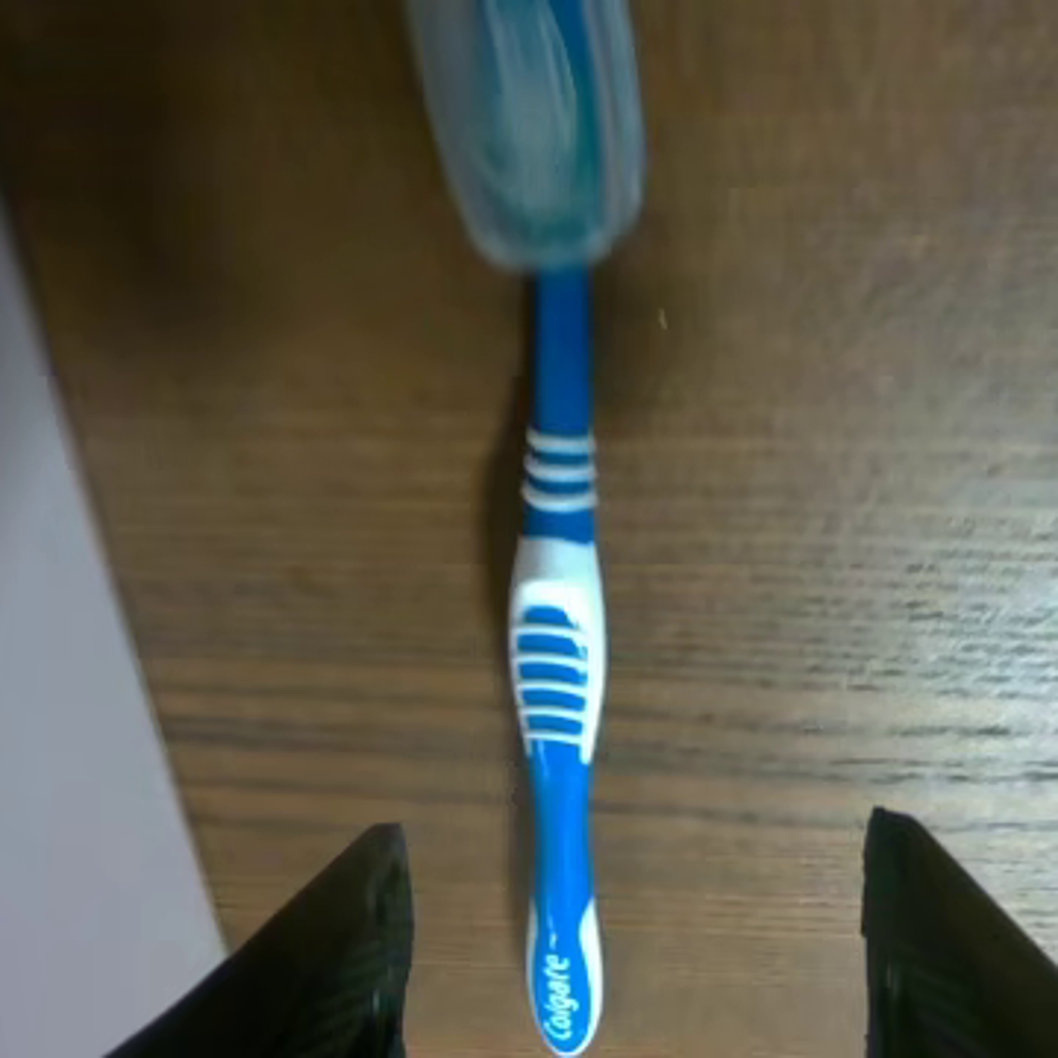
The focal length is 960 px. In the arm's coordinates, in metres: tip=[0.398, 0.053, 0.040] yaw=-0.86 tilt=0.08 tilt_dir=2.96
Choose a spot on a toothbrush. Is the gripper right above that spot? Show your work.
Toothbrush: at (556, 601)
Going straight down, the gripper lands at: (624, 609)
Error right in the picture ≈ -0.010 m
Error up in the picture ≈ 0.004 m
Picture right, in the arm's axes = (cos(yaw), sin(yaw)) = (cos(-0.86), sin(-0.86)) = (0.652, -0.758)
Picture up, in the arm's axes = (-sin(yaw), cos(yaw)) = (0.758, 0.652)
Move = error right × picture right + error up × picture up = -0.010 × (0.652, -0.758) + 0.004 × (0.758, 0.652) = (-0.003, 0.010) m
Target = tip + move = (0.398, 0.053) + (-0.003, 0.010) = (0.395, 0.063) m
Distance to move = √((-0.003)² + 0.010²) = 0.010 m
Lined up (within 0.02 m)? 0.010 < 0.02, so yes
